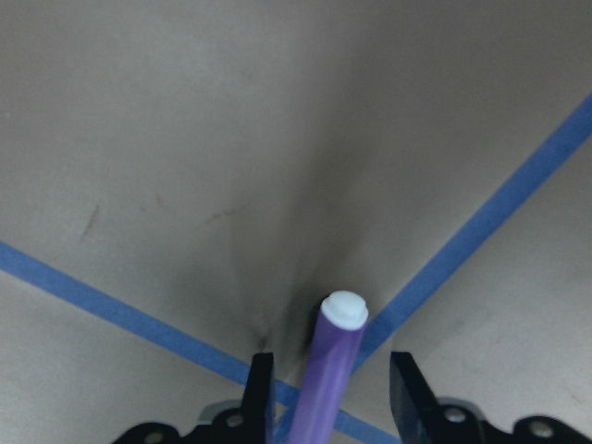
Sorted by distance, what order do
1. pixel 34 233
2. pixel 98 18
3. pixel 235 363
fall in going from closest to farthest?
pixel 98 18 → pixel 34 233 → pixel 235 363

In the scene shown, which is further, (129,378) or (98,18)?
(129,378)

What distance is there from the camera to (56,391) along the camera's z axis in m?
0.164

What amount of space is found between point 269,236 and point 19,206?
0.076 metres

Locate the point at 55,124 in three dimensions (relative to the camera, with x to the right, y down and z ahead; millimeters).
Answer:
(-68, -28, 119)

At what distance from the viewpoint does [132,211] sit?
0.433ft

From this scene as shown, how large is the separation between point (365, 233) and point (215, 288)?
0.054 m

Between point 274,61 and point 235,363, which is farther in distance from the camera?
point 235,363

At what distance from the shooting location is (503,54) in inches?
4.55

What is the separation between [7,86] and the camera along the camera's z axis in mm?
114

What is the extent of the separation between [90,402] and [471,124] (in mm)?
170

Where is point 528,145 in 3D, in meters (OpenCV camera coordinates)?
(0.068, -0.023, 0.127)

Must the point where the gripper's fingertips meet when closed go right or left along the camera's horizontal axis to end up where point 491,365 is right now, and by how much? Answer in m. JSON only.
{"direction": "right", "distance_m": 0.063}

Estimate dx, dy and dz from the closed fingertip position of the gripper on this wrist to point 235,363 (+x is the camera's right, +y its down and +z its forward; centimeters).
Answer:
(-3.6, -0.5, 0.1)

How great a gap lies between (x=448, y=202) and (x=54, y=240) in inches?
4.91

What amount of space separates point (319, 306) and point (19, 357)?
11.1cm

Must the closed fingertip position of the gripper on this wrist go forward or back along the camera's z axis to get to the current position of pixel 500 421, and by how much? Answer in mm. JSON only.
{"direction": "forward", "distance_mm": 21}

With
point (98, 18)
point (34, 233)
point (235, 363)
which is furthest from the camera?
point (235, 363)

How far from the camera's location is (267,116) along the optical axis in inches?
4.75

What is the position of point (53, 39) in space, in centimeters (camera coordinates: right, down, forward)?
(-6.3, -4.7, 11.0)

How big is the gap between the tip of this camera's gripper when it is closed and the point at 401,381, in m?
0.030

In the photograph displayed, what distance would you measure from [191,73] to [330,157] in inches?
1.78

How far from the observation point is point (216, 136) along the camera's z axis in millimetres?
123

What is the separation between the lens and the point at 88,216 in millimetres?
132

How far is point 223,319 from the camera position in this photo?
0.497 feet

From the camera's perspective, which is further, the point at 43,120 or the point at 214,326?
the point at 214,326

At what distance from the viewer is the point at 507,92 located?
120 millimetres
